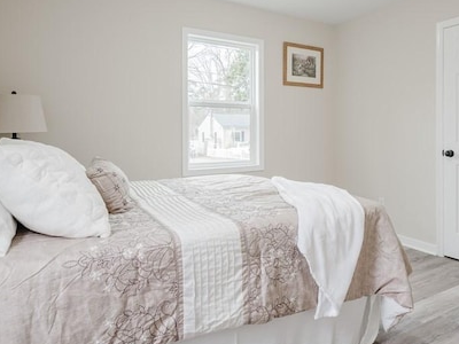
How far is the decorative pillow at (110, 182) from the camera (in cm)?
170.2
